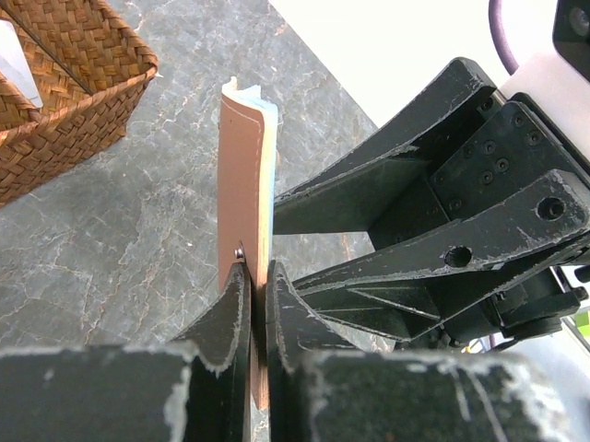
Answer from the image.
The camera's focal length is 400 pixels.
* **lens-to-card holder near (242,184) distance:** 12.1 cm
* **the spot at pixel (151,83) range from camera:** 37.6 cm
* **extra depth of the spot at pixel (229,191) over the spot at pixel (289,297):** 2.5 cm
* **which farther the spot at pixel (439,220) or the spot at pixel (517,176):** the spot at pixel (439,220)
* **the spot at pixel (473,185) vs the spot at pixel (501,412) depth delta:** 14.4 cm
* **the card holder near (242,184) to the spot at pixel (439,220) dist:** 10.6 cm
